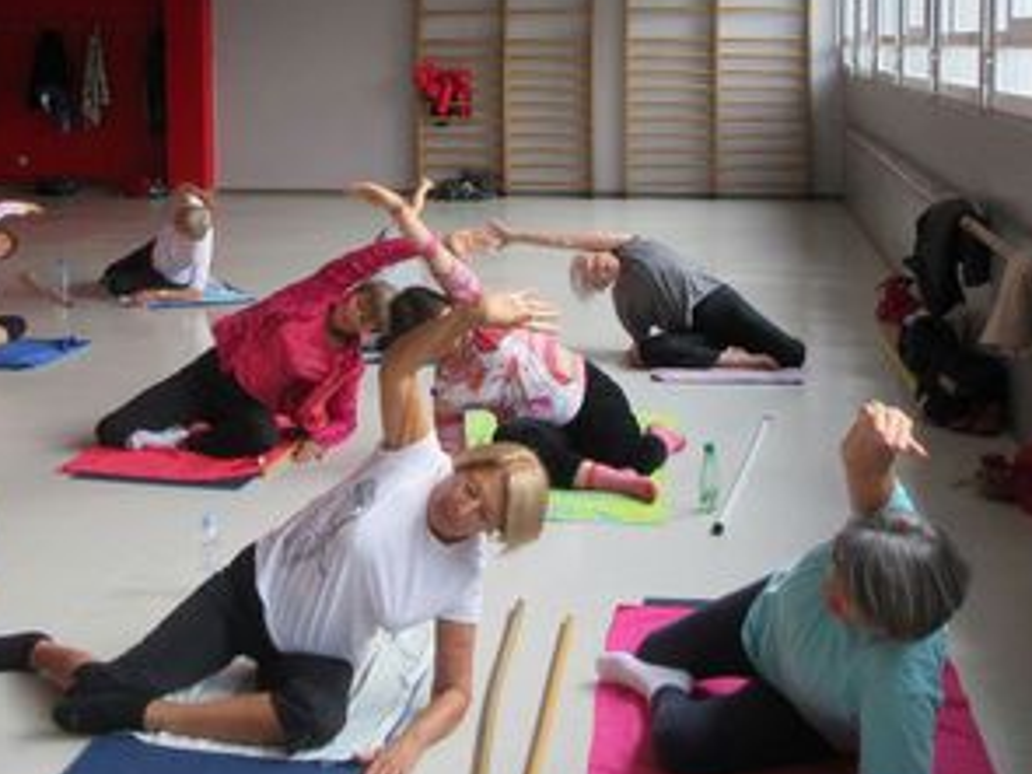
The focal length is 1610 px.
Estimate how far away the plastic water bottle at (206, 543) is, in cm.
420.3
